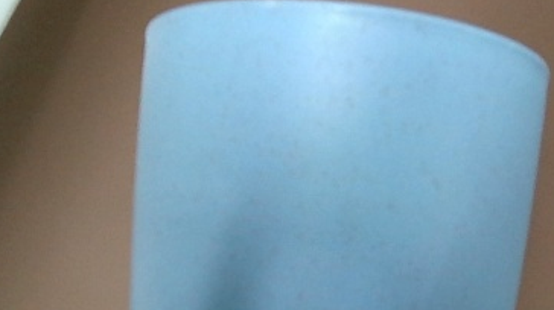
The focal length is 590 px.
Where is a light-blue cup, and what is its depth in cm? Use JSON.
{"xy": [337, 161], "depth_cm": 7.8}
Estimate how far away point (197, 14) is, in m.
0.081
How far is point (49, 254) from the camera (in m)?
0.501
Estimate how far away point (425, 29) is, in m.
0.079
